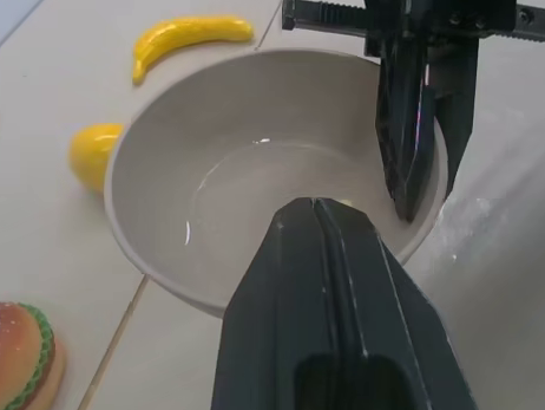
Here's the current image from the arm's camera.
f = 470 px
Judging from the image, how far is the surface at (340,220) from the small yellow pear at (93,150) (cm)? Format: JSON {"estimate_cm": 34.3}
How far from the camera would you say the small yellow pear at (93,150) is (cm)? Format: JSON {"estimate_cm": 37.9}
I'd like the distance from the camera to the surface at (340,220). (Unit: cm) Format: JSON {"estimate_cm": 7.7}
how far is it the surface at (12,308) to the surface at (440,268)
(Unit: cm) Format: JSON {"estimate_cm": 31.0}
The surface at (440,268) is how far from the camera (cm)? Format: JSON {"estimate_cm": 35.5}
